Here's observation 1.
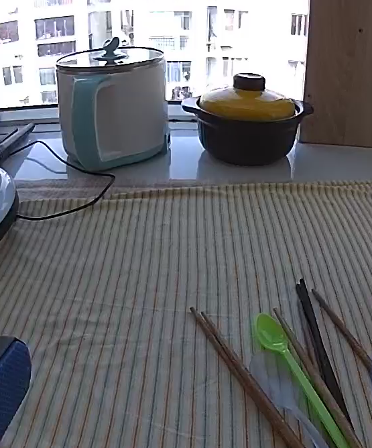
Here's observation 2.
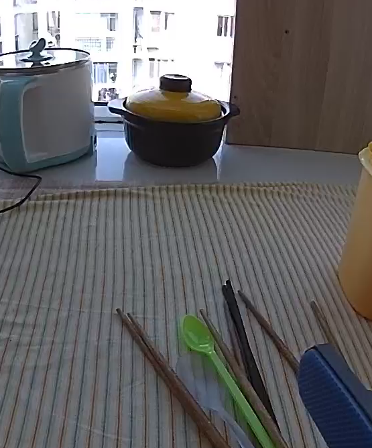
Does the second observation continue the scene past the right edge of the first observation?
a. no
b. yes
b. yes
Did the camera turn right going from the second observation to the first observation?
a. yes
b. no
b. no
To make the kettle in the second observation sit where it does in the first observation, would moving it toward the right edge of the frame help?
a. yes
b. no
a. yes
